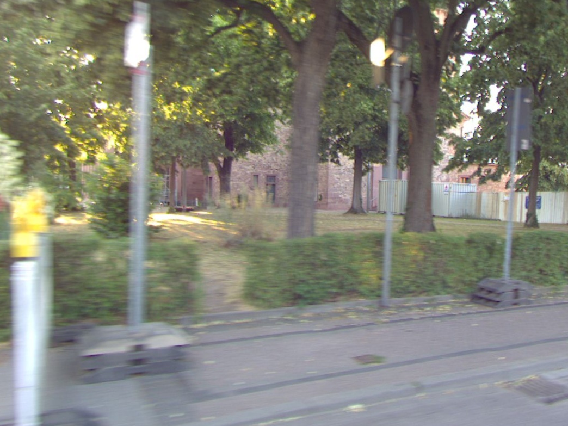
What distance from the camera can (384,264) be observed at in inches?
279

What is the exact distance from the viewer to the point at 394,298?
7350mm

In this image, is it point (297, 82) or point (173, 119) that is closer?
point (297, 82)

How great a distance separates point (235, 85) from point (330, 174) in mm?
38664

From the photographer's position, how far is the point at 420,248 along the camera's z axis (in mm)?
7682

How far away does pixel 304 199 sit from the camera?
7549 millimetres

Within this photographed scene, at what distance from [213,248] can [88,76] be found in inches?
159

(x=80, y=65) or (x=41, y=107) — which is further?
(x=41, y=107)

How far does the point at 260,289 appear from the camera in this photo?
6.64 metres

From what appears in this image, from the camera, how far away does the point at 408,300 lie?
7.09 metres

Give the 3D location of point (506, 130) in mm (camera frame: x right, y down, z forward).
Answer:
(3262, -1155, 7643)

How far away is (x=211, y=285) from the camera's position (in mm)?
7371

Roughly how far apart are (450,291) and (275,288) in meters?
2.80

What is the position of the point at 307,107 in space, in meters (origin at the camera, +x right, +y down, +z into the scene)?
(0.33, -1.37, 7.24)

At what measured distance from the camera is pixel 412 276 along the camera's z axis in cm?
767

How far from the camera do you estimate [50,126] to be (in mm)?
18731

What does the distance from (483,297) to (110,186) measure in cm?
918

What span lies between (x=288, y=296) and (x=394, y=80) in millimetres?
3070

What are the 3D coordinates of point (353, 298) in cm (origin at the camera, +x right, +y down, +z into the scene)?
(92, 108, 700)

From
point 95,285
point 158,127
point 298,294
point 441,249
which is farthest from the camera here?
point 158,127

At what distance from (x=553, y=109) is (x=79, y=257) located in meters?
18.7

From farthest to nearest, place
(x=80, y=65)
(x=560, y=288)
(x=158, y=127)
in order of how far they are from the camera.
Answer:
(x=158, y=127) → (x=80, y=65) → (x=560, y=288)

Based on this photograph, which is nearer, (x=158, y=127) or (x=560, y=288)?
(x=560, y=288)
